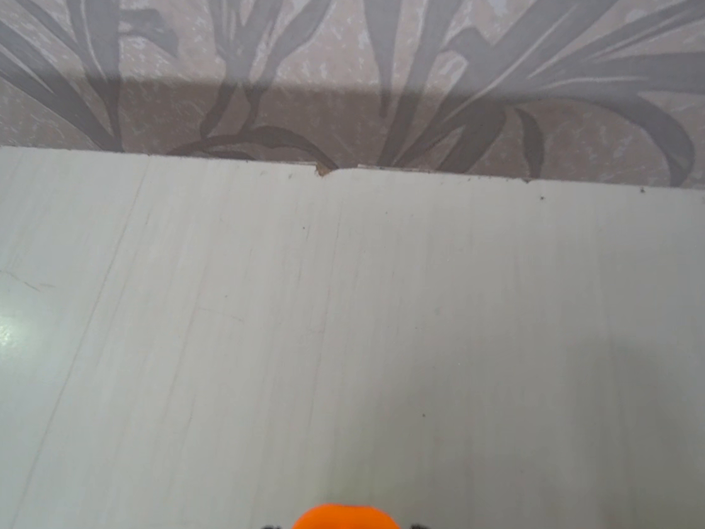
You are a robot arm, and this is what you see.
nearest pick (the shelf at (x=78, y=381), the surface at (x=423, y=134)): the shelf at (x=78, y=381)
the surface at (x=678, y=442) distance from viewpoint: 11.8 centimeters
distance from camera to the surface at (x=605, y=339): 13.3 centimeters
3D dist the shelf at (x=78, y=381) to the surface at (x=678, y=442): 17.9 centimeters
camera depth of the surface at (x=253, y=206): 16.2 centimeters
